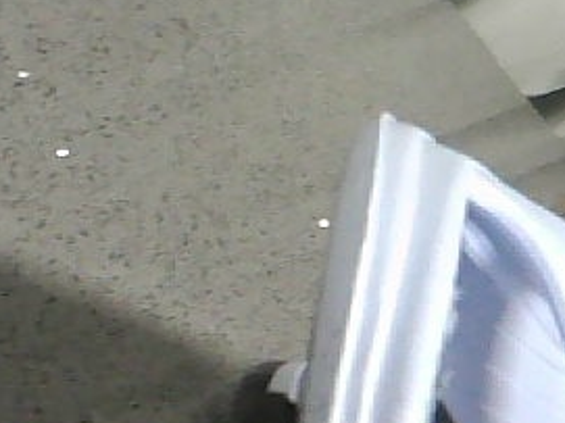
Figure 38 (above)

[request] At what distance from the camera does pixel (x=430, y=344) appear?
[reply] Approximately 10.7 cm.
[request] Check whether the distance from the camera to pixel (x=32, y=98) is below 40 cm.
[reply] Yes.
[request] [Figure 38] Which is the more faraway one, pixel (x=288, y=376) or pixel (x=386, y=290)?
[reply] Pixel (x=288, y=376).
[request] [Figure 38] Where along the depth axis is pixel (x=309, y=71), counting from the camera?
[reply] Approximately 52.9 cm.
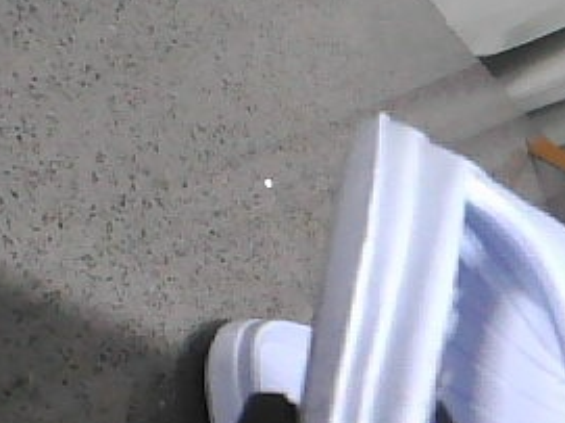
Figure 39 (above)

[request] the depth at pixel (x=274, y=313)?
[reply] Approximately 45.3 cm.
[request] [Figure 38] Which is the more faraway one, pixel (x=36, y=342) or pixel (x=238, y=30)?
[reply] Pixel (x=238, y=30).
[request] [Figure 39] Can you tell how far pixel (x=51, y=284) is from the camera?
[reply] Approximately 33.5 cm.
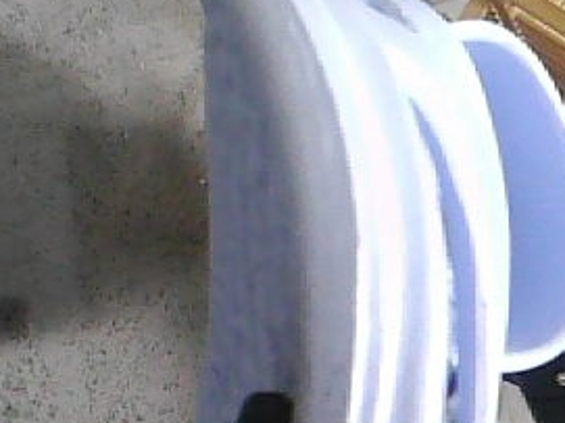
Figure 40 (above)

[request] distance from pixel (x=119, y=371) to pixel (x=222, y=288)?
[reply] Approximately 29.9 cm.
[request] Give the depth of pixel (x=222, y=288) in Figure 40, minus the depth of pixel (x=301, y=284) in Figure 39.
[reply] -35.2 cm.
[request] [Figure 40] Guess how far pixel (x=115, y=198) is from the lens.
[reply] Approximately 44.6 cm.
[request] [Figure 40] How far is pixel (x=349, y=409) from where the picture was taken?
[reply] Approximately 9.2 cm.
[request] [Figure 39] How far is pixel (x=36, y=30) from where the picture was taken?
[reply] Approximately 36.9 cm.
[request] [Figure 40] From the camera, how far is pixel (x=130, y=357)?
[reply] Approximately 43.4 cm.
